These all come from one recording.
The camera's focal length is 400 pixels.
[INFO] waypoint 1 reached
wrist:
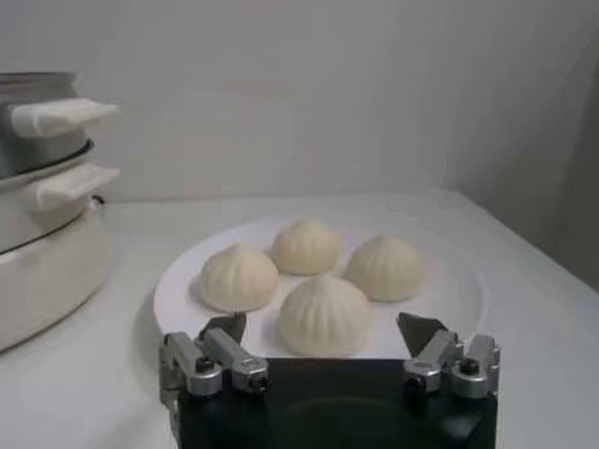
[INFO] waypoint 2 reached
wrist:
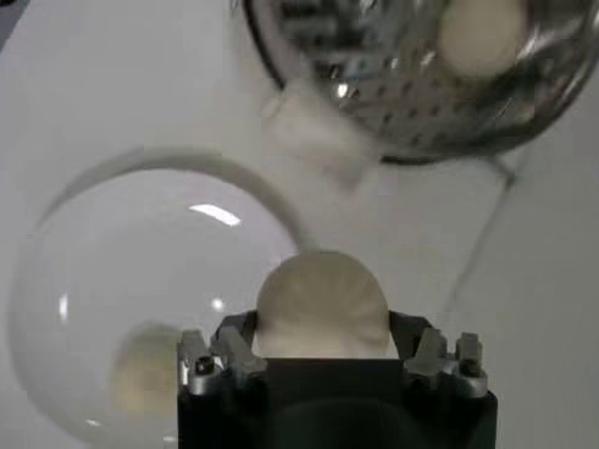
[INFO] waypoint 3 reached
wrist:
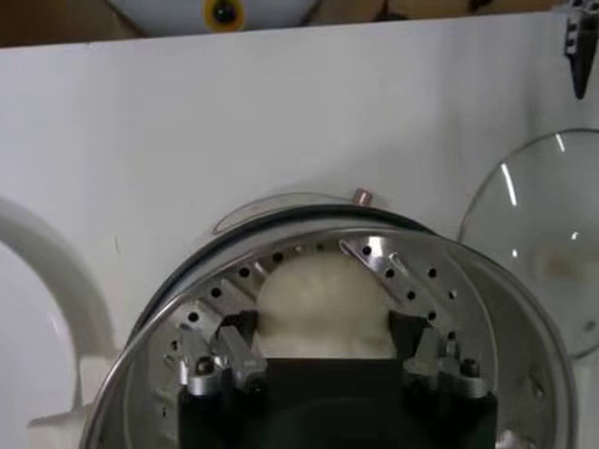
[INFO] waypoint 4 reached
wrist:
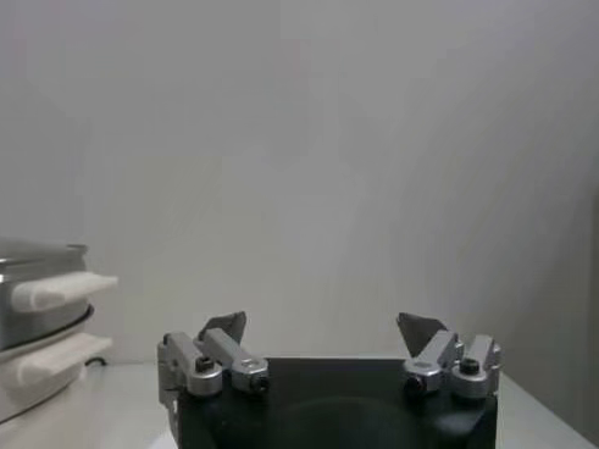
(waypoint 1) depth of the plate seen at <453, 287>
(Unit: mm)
405 mm

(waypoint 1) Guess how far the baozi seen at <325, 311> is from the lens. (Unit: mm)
313 mm

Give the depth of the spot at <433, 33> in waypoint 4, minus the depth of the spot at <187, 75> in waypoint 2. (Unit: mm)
230 mm

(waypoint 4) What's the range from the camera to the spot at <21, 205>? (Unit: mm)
690 mm

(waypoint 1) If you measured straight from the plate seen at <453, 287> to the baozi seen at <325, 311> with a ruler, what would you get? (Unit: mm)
165 mm

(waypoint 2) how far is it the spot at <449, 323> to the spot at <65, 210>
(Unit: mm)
477 mm

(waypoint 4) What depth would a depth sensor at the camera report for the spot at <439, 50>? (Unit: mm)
677 mm

